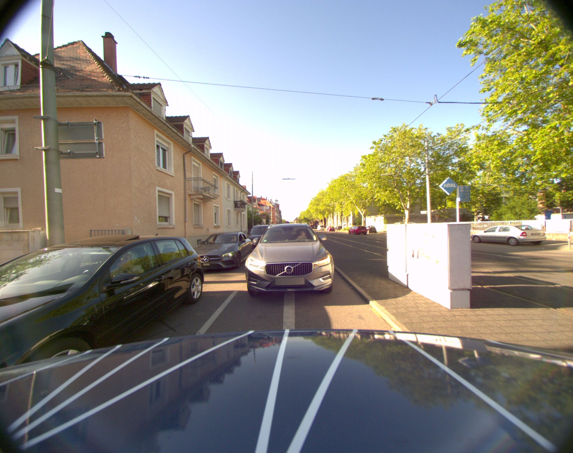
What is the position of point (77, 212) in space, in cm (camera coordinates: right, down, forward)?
(-966, -73, 923)

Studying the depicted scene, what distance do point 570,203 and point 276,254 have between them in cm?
6608

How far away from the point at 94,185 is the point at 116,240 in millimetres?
2628

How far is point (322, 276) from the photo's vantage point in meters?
3.87

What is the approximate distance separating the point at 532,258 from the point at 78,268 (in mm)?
14148

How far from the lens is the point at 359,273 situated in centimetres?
653

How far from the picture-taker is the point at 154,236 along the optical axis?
10.8 metres

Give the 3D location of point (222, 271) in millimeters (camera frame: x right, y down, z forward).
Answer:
(-2297, 1476, 7050)

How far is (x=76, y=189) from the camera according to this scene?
9.21 m

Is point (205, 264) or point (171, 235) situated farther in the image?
point (171, 235)

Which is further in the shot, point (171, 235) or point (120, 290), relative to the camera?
point (171, 235)

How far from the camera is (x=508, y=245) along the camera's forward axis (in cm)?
1457

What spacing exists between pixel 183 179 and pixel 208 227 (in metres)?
5.20

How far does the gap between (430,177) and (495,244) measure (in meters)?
14.4

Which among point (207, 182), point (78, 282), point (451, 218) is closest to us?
point (78, 282)

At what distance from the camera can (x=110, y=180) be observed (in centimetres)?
917

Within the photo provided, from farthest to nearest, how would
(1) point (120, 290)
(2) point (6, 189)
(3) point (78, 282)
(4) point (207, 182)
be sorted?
(4) point (207, 182) > (2) point (6, 189) > (3) point (78, 282) > (1) point (120, 290)

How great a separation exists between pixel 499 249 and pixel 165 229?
1989 cm

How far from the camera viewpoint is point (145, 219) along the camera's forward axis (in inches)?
401

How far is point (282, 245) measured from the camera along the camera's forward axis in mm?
6443

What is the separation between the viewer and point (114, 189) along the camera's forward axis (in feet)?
30.2

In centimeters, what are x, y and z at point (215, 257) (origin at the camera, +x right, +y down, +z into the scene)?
(-252, 102, 708)

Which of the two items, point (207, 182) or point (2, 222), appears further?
point (207, 182)
